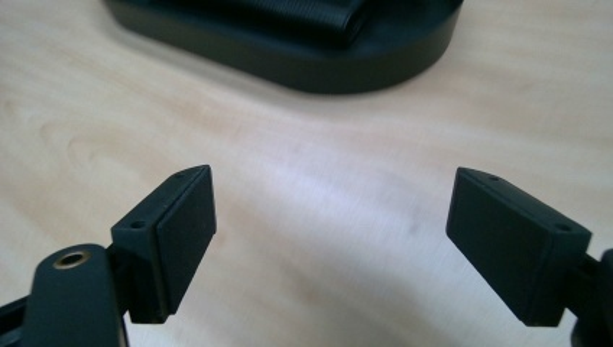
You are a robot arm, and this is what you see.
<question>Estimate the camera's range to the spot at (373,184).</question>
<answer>approximately 155 mm</answer>
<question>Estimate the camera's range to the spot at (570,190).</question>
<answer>approximately 143 mm</answer>
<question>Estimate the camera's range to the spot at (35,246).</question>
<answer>approximately 156 mm</answer>
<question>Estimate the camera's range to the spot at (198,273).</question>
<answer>approximately 140 mm</answer>
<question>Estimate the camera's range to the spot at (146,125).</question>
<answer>approximately 192 mm</answer>
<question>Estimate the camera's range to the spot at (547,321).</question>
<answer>approximately 69 mm</answer>
